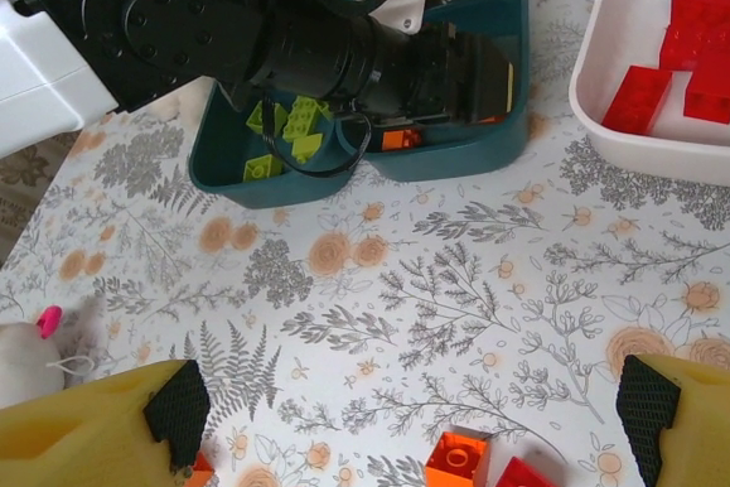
From the camera's view, which side of the red lego located at (643, 92) faces away from the orange lego located at (458, 463), right or left, so a sideways reach there won't hit the orange lego located at (458, 463)?
A: right
B: left
A

The gripper is over the orange lego located at (458, 463) and must go to the red lego located at (643, 92). Which way across the image should it move, left or right?
A: left
B: right
B

